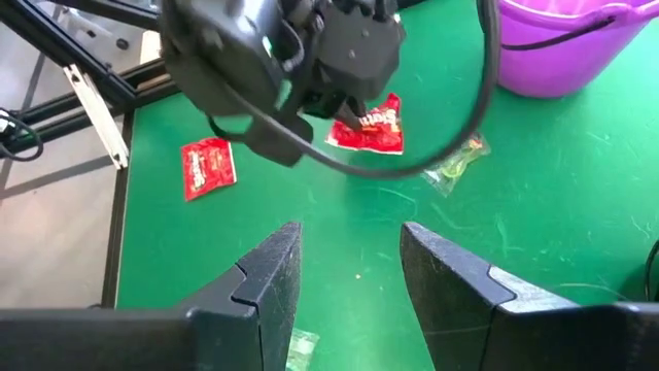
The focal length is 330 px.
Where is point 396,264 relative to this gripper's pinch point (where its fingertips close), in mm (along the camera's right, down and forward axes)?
(60, 62, 228)

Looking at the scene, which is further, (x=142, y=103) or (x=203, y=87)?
(x=142, y=103)

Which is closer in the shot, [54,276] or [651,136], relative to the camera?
[651,136]

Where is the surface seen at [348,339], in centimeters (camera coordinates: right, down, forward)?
(2.1, 14.9, 32.0)

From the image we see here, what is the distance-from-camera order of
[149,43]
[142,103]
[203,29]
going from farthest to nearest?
[149,43], [142,103], [203,29]

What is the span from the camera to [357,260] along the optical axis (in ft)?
1.145

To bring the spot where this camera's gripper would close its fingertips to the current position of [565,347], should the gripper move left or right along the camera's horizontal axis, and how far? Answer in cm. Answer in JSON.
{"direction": "right", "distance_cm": 2.1}

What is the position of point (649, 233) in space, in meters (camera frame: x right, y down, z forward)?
(0.282, 0.044, 0.291)

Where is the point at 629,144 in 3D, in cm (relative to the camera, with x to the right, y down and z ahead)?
(29.6, -3.8, 32.4)

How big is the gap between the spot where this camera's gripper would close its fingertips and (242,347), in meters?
0.063

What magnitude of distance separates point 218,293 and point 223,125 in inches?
17.80

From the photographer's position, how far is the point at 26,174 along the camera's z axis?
1.913 metres

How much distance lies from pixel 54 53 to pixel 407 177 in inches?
18.84

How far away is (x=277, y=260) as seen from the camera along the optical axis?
76mm

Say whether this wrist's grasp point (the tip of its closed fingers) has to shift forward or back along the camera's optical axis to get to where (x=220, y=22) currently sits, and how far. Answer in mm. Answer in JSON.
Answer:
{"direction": "forward", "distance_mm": 51}

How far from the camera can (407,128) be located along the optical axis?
1.303 feet

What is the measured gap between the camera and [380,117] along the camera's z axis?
36.2 cm

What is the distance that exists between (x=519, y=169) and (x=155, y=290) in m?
0.430

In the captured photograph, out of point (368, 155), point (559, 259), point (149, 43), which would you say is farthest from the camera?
point (149, 43)

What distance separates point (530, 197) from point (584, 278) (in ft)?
0.273

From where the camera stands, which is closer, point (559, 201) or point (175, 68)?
point (175, 68)

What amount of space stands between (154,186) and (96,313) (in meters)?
0.483

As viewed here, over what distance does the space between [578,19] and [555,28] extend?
1.4 centimetres

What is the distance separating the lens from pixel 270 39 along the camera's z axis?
186 mm

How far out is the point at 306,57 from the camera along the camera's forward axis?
246 mm

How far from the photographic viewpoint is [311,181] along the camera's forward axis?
0.401m

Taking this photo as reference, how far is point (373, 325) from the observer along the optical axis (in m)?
0.320
